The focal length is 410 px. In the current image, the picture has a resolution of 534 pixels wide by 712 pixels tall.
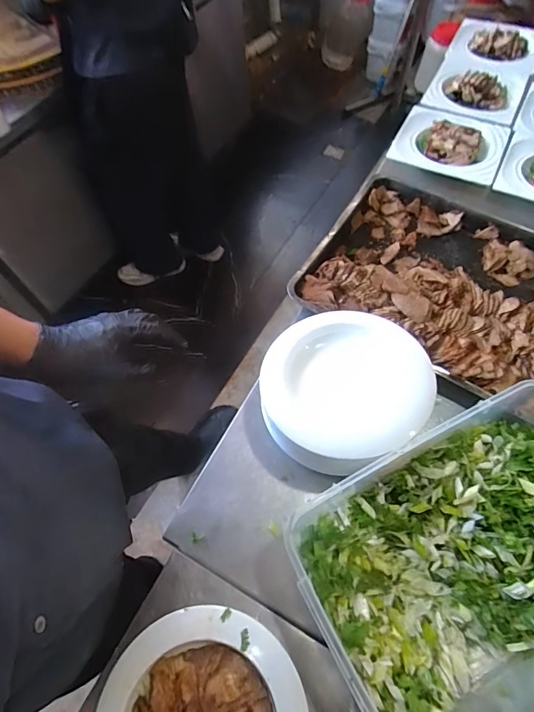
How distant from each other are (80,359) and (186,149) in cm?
88.6

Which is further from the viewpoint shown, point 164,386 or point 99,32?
point 164,386

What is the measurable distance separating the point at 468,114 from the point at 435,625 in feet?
3.790

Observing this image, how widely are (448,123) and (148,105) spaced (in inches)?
35.94

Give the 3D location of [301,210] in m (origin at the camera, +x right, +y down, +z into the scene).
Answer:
(0.181, -0.763, 2.149)

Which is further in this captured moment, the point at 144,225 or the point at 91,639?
the point at 144,225

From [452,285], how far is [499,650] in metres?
0.564

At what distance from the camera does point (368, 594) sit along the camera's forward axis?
52.4 centimetres

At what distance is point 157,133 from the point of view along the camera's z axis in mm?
1437

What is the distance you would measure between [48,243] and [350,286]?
1307 millimetres

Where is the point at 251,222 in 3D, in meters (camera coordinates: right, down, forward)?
(-0.081, -0.694, 2.123)

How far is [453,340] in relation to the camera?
686 millimetres

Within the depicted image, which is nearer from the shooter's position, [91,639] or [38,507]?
[38,507]

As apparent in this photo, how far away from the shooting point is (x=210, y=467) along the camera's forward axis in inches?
25.52

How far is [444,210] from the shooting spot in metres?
0.877

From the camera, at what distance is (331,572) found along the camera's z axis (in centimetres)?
49.1

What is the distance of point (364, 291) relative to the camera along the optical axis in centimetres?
72.9

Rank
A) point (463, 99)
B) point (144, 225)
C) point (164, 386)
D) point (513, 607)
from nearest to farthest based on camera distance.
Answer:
point (513, 607)
point (463, 99)
point (164, 386)
point (144, 225)

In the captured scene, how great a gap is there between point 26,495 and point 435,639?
0.509 m

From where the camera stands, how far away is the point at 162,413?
1.548 m

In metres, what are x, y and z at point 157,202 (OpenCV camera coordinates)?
(-0.459, -0.645, 1.722)

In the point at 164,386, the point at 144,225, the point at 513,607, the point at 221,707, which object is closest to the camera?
the point at 221,707

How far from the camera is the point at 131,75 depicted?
1.194m
